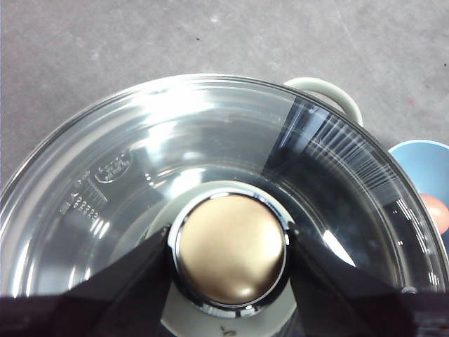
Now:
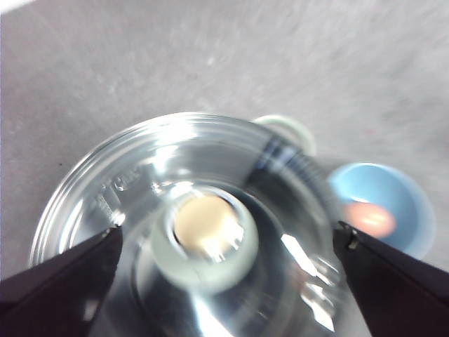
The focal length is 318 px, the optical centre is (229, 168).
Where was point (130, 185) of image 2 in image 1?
[116, 176]
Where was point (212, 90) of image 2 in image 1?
[218, 54]
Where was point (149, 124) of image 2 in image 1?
[138, 92]
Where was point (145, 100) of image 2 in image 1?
[137, 67]
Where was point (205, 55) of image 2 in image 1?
[208, 11]
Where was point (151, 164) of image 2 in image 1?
[144, 148]
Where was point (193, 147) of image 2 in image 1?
[199, 122]
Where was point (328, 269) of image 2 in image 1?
hidden
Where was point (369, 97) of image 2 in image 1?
[407, 60]
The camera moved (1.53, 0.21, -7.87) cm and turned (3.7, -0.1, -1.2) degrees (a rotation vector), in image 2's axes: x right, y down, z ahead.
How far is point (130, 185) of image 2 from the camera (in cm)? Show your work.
Match in image 1: (116, 176)
Lens distortion: small
Corrected for the turn = (116, 176) rotated by (-3.7, 0.1, 1.2) degrees = (116, 194)
Disparity in x = 116 - 130 = -14 px
Pixels from centre = 116 - 229 = -113 px
Depth = (focal length * move right - pixels from centre * move ahead) / disparity = (318 * 1.53 - (-113) * (-7.87)) / (-14) = (486.54 - 889.31) / (-14) = -402.77 / (-14) = 28.8 cm
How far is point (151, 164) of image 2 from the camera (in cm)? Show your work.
Match in image 1: (144, 148)
Lens distortion: small
Corrected for the turn = (144, 148) rotated by (-3.7, 0.1, 1.2) degrees = (145, 167)
Disparity in x = 145 - 151 = -6 px, too small to triangulate
Depth by eye ≈ 29.7 cm
